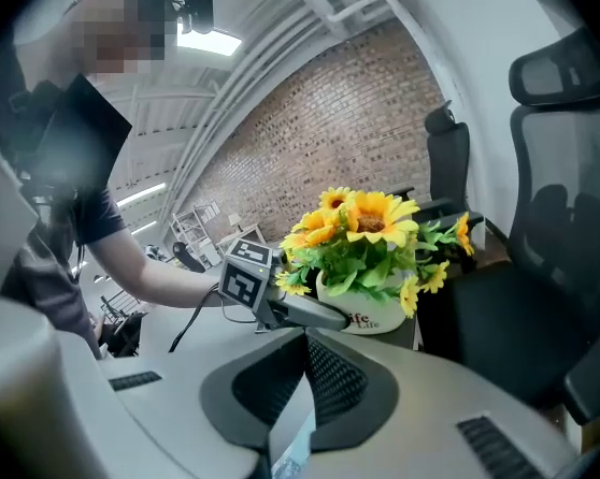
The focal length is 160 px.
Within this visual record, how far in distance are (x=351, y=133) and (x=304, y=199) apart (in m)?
1.006

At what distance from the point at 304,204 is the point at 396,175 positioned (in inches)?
47.59

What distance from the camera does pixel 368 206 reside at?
15.0 cm

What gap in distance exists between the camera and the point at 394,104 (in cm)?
113.3

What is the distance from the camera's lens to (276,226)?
271.1 centimetres

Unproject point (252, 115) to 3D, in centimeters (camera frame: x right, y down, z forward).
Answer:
(-69.1, -177.0, 195.1)

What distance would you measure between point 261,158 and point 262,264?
7.948 ft

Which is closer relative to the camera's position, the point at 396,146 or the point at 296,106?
the point at 396,146

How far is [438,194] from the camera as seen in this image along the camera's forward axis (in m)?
0.884

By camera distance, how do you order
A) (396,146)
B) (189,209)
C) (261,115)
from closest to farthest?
(396,146), (261,115), (189,209)

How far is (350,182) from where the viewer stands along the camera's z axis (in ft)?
5.724

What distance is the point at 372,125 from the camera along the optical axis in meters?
1.337

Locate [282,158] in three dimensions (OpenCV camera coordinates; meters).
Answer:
(-0.243, -1.095, 2.056)

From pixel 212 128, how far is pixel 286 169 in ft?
4.534

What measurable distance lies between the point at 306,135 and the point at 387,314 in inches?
81.02

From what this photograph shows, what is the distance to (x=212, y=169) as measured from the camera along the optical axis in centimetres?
295.9

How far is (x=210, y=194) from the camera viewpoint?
3.424 metres

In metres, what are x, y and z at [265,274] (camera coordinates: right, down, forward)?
(-0.042, 0.041, 0.188)

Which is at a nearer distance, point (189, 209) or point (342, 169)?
point (342, 169)

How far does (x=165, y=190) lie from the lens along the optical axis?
12.786 ft

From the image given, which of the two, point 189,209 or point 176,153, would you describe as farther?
point 189,209

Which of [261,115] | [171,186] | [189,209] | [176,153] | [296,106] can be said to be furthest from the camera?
[189,209]

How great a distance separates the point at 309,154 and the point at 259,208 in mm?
1309
